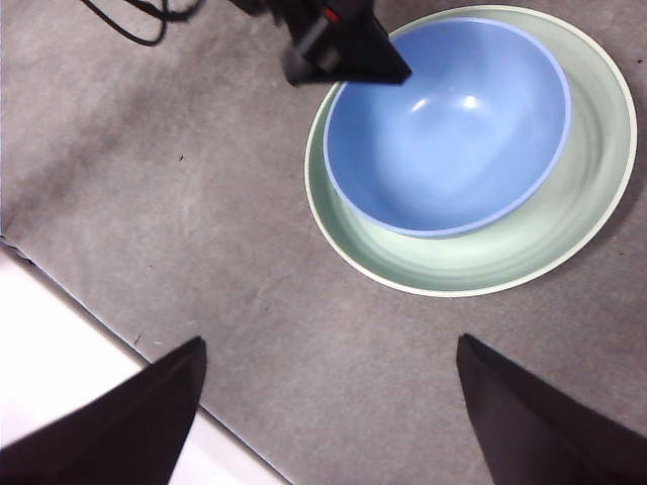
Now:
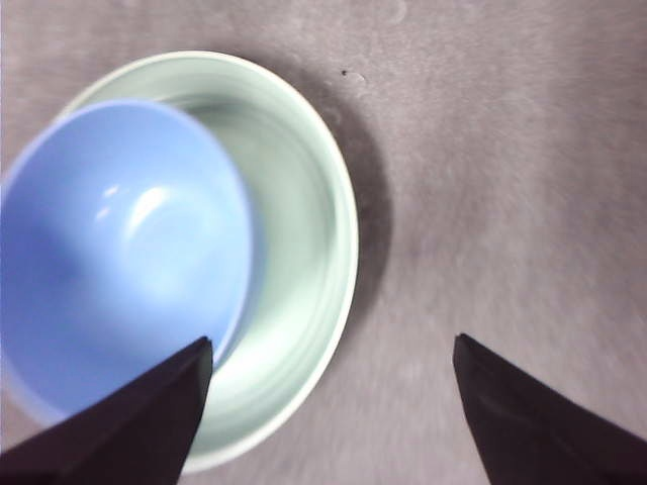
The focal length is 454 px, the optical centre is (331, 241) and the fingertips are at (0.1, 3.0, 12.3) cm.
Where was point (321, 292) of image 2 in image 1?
[557, 225]
